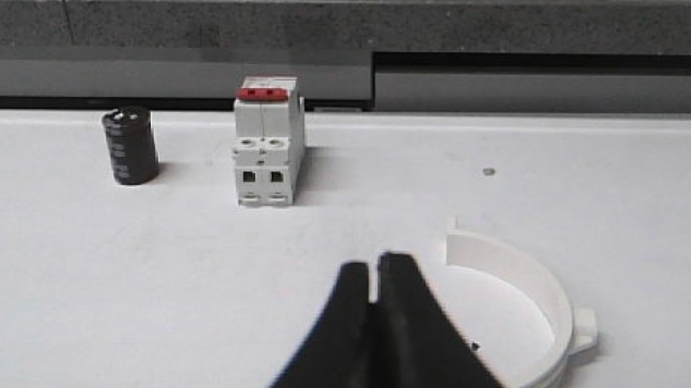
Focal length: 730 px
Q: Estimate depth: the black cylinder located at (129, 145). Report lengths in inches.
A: 19.0 inches
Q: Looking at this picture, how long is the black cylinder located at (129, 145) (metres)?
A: 0.053 metres
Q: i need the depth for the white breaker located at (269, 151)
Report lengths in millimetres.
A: 460 millimetres
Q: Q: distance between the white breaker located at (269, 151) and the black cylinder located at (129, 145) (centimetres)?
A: 9.8 centimetres
